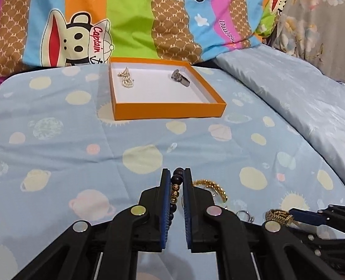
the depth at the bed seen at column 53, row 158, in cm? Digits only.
21
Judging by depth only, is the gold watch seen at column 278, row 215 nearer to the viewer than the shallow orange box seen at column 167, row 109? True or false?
True
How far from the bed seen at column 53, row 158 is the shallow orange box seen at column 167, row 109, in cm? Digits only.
19
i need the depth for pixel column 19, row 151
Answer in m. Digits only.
0.20
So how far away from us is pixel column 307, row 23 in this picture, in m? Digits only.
0.79
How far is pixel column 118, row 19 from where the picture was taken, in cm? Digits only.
45
